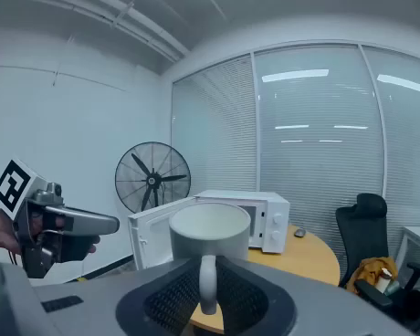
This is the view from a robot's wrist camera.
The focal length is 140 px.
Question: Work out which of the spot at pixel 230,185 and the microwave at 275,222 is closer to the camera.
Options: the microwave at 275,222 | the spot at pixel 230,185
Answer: the microwave at 275,222

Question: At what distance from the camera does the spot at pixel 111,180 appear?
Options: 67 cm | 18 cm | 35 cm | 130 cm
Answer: 130 cm

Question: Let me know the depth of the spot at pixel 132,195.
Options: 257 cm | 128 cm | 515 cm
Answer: 128 cm

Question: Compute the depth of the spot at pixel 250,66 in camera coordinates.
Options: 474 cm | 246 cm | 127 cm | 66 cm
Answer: 127 cm

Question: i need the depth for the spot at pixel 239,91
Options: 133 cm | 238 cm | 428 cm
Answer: 133 cm

